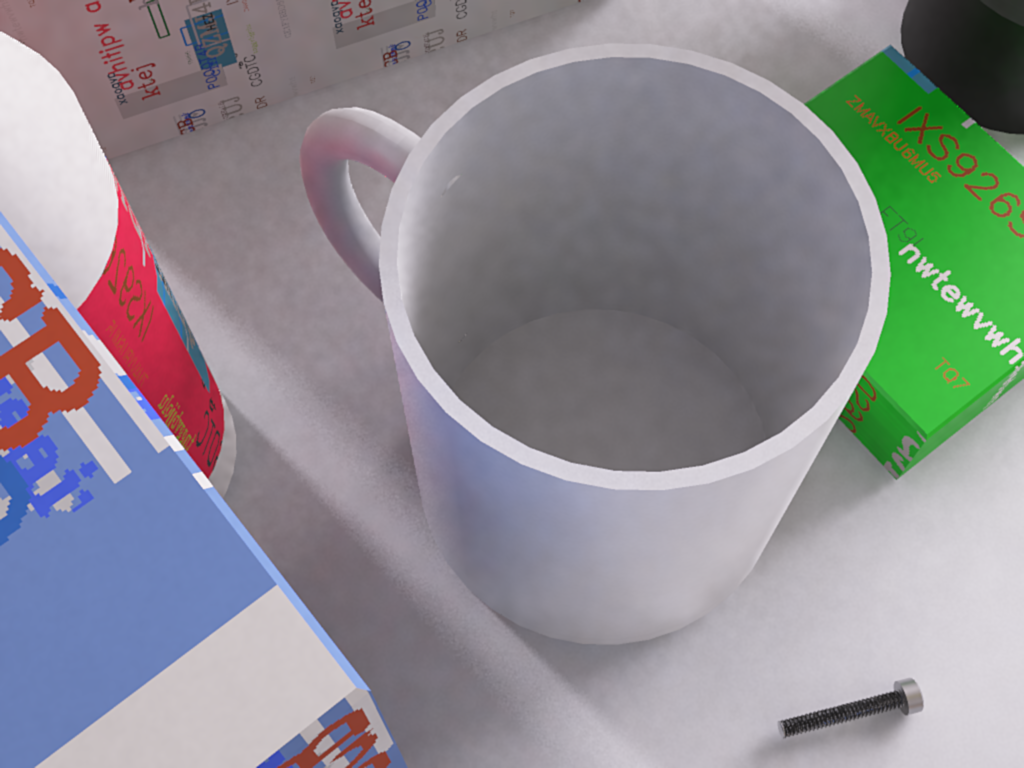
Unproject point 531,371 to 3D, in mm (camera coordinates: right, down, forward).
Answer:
(5, -3, 327)

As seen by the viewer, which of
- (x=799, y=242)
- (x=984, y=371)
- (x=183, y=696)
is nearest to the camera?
(x=183, y=696)

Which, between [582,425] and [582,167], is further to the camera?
[582,425]

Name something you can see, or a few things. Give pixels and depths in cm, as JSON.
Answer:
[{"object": "bolt", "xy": [842, 713], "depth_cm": 29.3}]

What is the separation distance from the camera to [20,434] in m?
0.122

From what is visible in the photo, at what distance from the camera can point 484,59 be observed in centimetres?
37.0

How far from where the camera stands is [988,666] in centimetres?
30.2

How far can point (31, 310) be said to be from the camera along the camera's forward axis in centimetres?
12.7

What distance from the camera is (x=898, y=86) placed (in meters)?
0.333

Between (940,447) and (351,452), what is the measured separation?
0.459 ft

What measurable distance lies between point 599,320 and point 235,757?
23.1 centimetres

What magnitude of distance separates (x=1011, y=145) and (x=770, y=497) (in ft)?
0.558

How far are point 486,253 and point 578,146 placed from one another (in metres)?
0.034

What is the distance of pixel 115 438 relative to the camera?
0.122 meters

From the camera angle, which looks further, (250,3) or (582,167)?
(250,3)

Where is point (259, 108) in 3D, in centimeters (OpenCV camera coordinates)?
(-6.7, -7.3, 36.2)

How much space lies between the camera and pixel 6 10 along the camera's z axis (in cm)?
29.8

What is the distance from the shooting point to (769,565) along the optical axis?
311 millimetres
